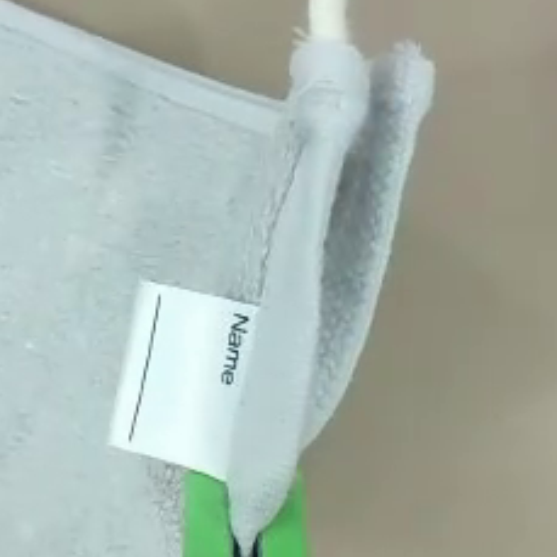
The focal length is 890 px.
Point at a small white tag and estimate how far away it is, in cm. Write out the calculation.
Position in the image: (176, 383)
Edges: (165, 462), (199, 292)
Apparent size = √((199 − 165)² + (462 − 292)²) = 173 px
Actual size ≈ 2.8 cm
Distance = focal length × actual size / apparent size = 890 × 2.8 / 173 = 14.4 cm
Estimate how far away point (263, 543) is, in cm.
12.3
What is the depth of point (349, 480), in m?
0.299
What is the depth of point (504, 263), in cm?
29.0
